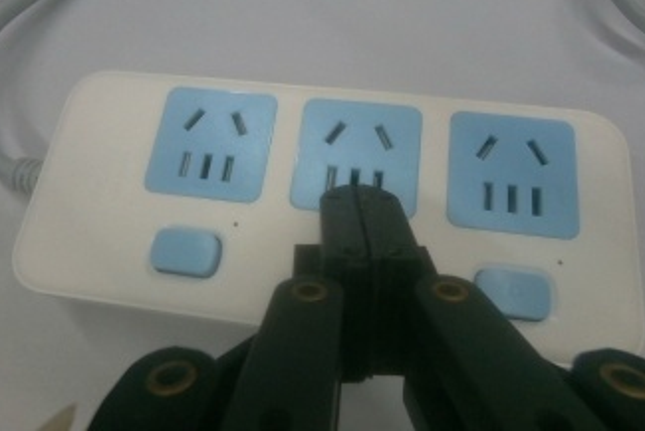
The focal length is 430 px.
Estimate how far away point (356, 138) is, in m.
0.123
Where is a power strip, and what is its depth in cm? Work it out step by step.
Pixel: (193, 165)
Edge pixels: (37, 183), (636, 243)
Span in the image = √((636 − 37)² + (243 − 183)²) = 602 px
Real span ≈ 16.5 cm
Depth = focal length × real span ÷ span in the image = 430 × 16.5 ÷ 602 = 11.8 cm
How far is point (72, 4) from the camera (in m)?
0.183
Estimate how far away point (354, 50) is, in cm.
16.9
